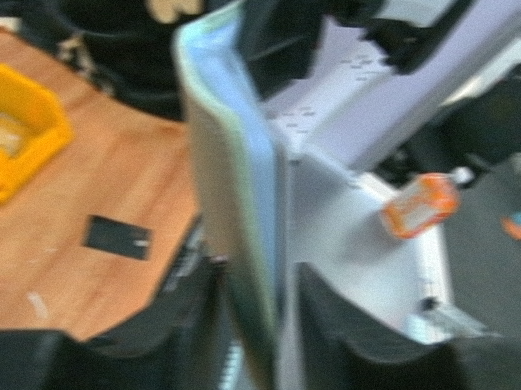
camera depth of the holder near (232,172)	9 cm
